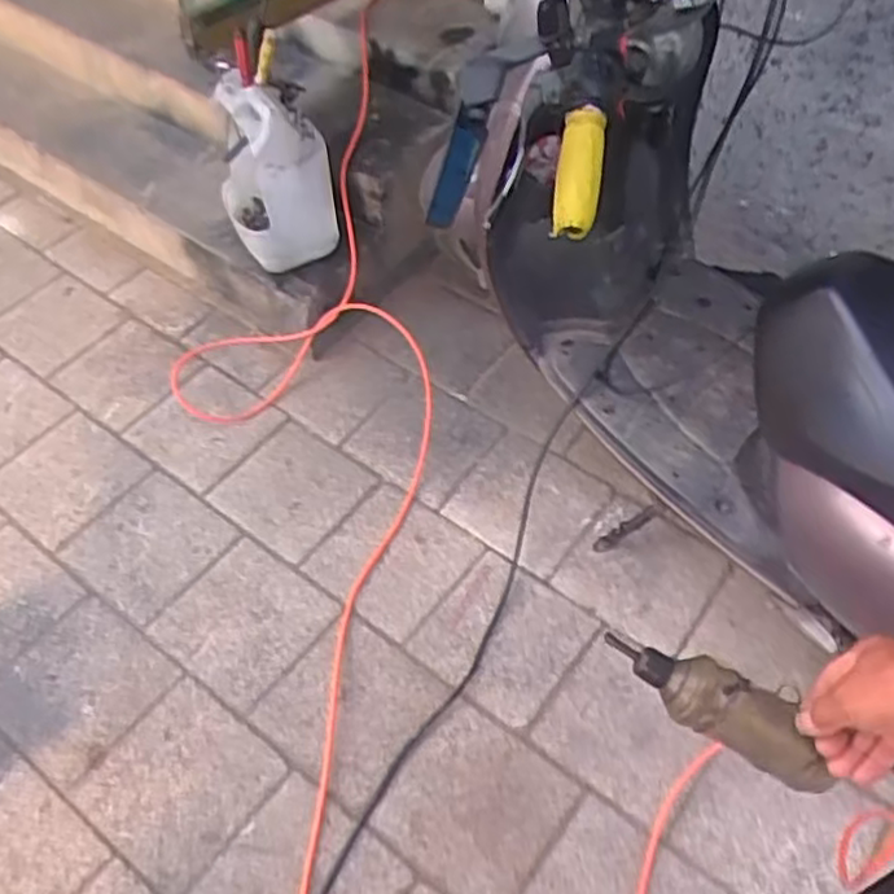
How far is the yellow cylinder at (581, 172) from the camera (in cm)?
82.4
